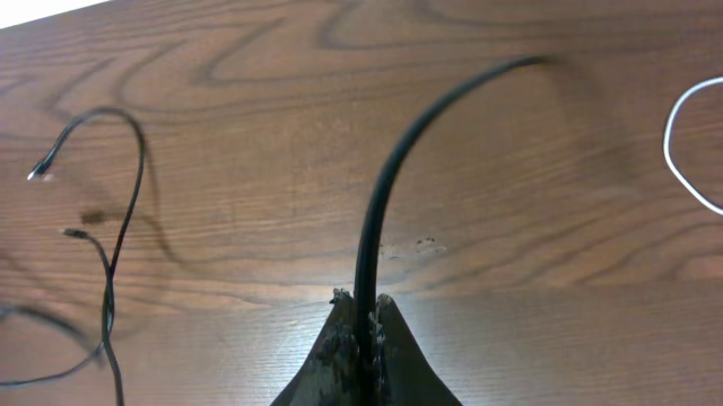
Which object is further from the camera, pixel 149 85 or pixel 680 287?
pixel 149 85

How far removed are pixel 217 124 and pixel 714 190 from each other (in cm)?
45.0

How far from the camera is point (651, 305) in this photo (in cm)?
30.5

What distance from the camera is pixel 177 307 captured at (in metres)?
0.39

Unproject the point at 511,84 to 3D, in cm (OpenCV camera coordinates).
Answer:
(13.6, -10.5, 32.5)

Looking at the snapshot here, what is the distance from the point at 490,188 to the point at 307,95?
0.641 feet

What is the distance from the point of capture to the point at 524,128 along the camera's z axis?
323 millimetres

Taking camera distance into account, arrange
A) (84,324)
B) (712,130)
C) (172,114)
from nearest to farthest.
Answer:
1. (712,130)
2. (172,114)
3. (84,324)

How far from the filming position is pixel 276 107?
1.205 feet

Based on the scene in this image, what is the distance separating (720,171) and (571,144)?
11.4 cm

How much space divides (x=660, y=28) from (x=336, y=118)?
0.28 metres

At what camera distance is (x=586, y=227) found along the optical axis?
1.031 feet

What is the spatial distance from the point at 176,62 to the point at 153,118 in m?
0.07

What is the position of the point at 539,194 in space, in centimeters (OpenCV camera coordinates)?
(15.9, -0.6, 32.1)

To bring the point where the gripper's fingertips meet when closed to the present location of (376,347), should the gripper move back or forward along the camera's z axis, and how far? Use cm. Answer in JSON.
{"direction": "back", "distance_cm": 2.2}

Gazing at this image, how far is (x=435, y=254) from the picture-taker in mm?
339

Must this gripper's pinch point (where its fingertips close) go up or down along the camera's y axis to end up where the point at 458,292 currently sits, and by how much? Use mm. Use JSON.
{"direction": "down", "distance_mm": 49}

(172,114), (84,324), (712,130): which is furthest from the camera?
(84,324)

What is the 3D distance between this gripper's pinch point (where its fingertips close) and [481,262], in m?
0.26

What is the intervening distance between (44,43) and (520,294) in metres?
0.58

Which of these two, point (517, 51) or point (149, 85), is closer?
point (517, 51)

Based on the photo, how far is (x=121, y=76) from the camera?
0.40m

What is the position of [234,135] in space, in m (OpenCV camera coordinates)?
(-0.127, -0.067, 0.377)

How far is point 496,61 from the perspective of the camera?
0.33 metres

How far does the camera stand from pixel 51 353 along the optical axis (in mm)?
425

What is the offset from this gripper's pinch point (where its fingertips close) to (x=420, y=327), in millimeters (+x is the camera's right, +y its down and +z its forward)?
(59, 84, 248)
